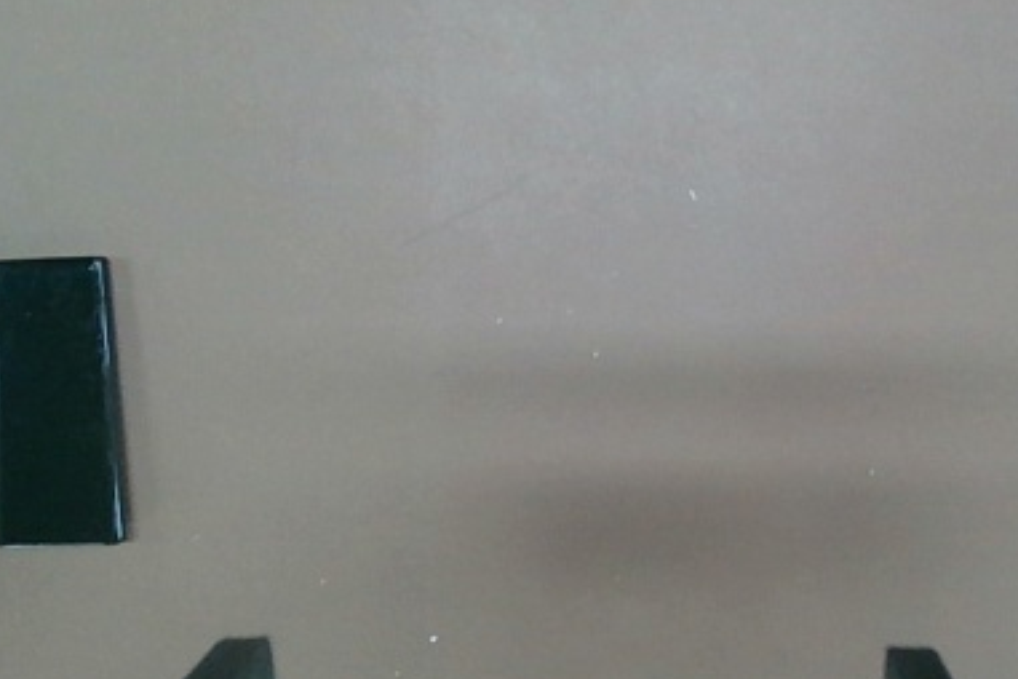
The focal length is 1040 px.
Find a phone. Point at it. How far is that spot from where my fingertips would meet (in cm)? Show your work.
Where the fingertips would meet: pixel (590, 669), depth ≈ 16.4 cm
Phone: pixel (44, 308), depth ≈ 55.0 cm
Ahead = object depth - fingertip depth = 55.0 - 16.4 = 38.6 cm
Right of the fingertips ≈ -31.9 cm
Down from the fingertips ≈ -5.1 cm
Straight-line distance = √(ahead² + right² + down²) = √(38.6² + (-31.9)² + (-5.1)²) = 50.3 cm
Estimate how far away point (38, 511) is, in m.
0.559
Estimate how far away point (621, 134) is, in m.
0.548
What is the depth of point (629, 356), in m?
0.558
